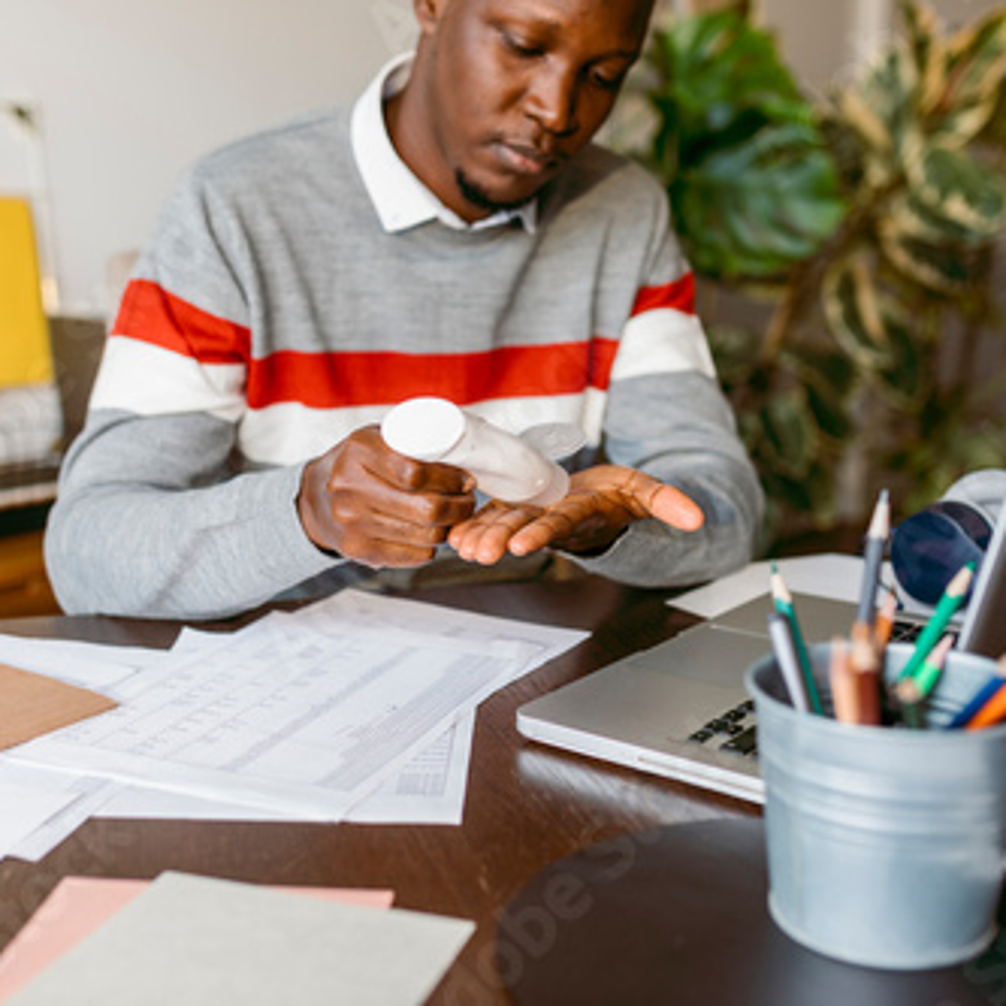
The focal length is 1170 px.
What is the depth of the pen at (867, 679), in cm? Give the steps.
Edge pixels: (865, 624), (868, 725)
Physical size across the line of sight: about 3.8 cm
Size in the image = sqrt((868 - 865)^2 + (725 - 624)^2) = 101 px
Distance from the camera = focal length * physical size / size in the image = 1170 * 3.8 / 101 = 44.0 cm
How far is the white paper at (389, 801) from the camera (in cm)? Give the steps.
Edge pixels: (90, 816), (473, 734)
Physical size across the line of sight: about 20.5 cm
Size in the image = sqrt((473 - 90)^2 + (816 - 734)^2) = 392 px
Distance from the camera = focal length * physical size / size in the image = 1170 * 20.5 / 392 = 61.2 cm
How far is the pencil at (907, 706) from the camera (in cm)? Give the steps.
Edge pixels: (903, 679), (921, 729)
Physical size across the line of sight: about 2.1 cm
Size in the image = sqrt((921 - 903)^2 + (729 - 679)^2) = 53 px
Distance from the camera = focal length * physical size / size in the image = 1170 * 2.1 / 53 = 46.4 cm
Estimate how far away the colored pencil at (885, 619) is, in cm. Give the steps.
Edge pixels: (891, 590), (880, 648)
Physical size across the line of sight: about 2.5 cm
Size in the image = sqrt((891 - 880)^2 + (648 - 590)^2) = 59 px
Distance from the camera = focal length * physical size / size in the image = 1170 * 2.5 / 59 = 49.6 cm
